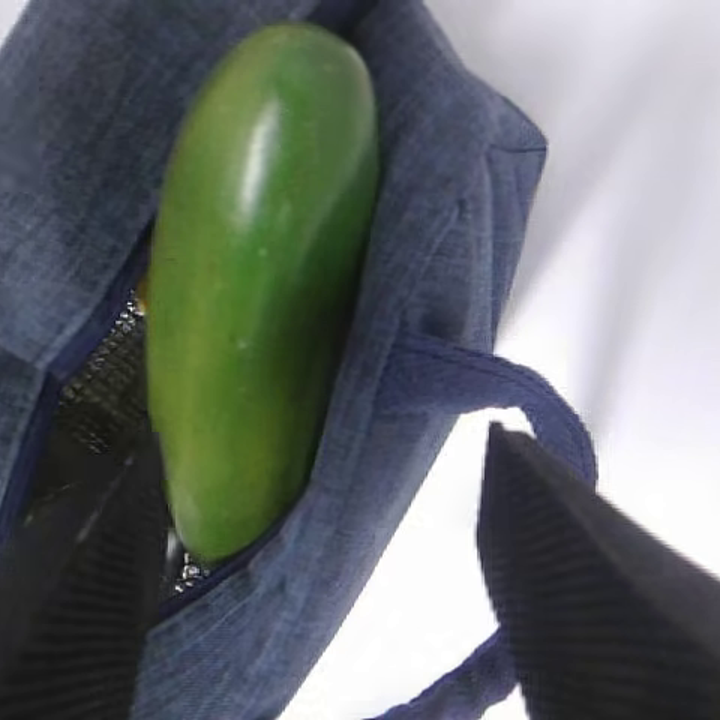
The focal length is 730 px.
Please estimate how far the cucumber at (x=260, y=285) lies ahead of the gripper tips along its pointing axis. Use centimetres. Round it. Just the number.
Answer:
3
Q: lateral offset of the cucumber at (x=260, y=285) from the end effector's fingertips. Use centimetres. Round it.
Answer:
1 left
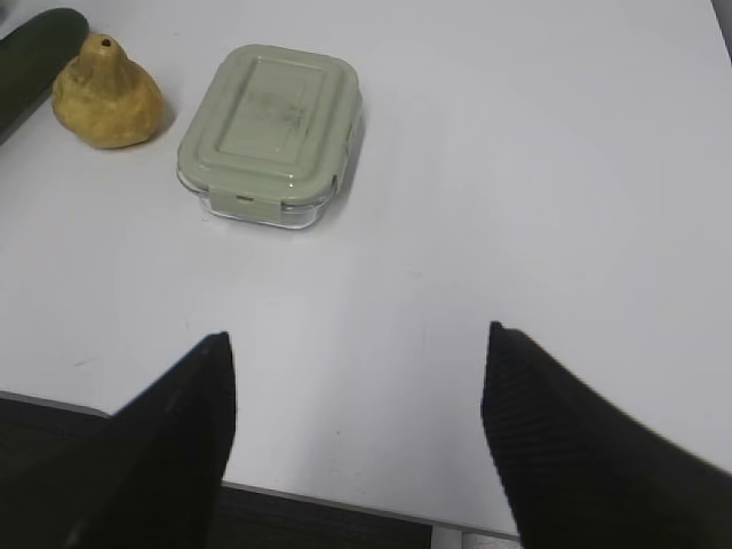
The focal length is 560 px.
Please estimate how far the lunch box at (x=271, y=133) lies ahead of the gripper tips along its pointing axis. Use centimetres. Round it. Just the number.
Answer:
28
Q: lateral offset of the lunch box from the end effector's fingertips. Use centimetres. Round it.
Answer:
6 left
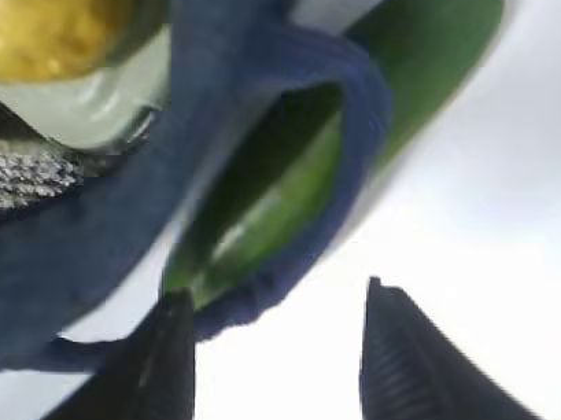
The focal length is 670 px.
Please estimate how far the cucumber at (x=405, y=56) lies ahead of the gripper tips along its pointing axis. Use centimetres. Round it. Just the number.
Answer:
14
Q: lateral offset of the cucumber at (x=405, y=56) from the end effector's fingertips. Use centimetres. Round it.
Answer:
5 right
